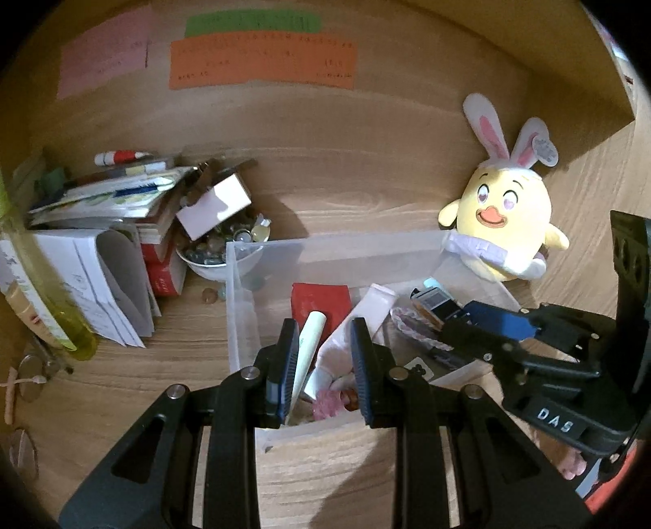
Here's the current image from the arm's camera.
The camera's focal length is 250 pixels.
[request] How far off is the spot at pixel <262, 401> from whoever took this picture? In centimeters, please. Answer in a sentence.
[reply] The spot at pixel <262, 401> lies at roughly 7.1 cm from the camera.
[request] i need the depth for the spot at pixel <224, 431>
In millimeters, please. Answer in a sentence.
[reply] From the lens, the spot at pixel <224, 431> is about 51 mm away.
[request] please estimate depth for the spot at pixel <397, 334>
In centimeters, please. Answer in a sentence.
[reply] The spot at pixel <397, 334> lies at roughly 23.0 cm from the camera.
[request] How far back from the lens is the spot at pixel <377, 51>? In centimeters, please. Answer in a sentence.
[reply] The z-distance from the camera to the spot at pixel <377, 51> is 20.8 cm.
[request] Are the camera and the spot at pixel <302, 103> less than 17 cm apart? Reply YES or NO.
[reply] NO
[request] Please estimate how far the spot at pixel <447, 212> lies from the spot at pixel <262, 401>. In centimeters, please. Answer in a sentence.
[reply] A string stretched from the spot at pixel <447, 212> to the spot at pixel <262, 401> would measure 39.4 cm.
